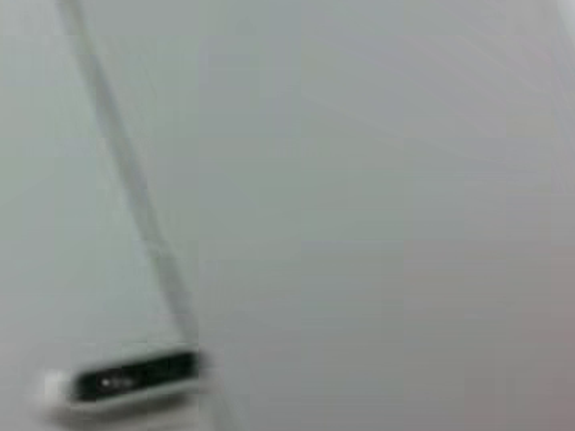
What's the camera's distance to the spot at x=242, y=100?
81.4 cm.
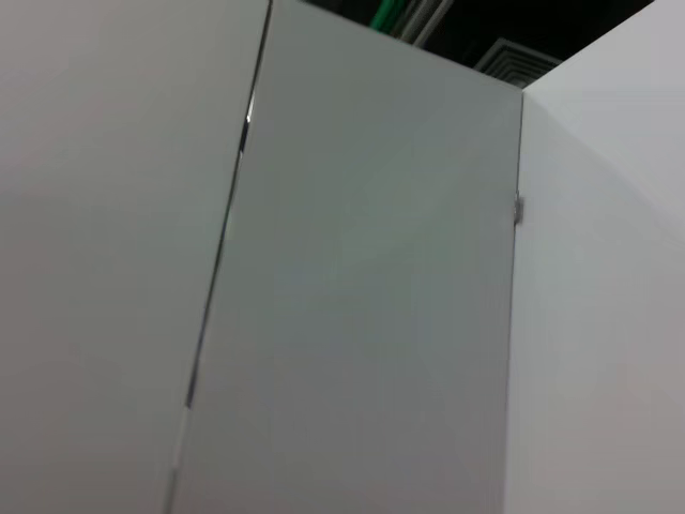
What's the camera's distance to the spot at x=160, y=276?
72.8 cm.
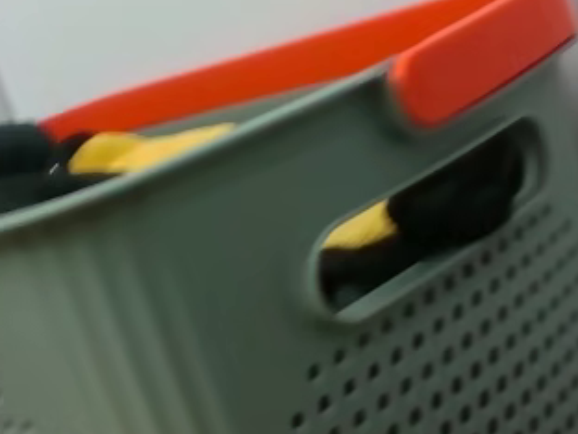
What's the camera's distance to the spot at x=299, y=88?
53.9 cm.
